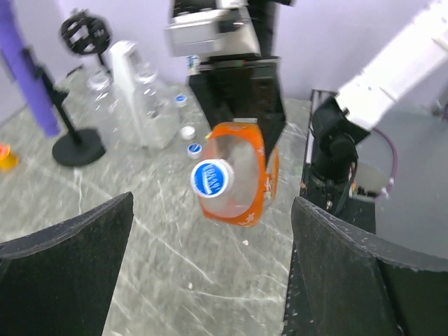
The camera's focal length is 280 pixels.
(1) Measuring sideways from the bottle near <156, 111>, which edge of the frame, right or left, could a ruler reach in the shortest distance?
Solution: left
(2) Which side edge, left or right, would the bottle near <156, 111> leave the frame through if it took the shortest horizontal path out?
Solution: left
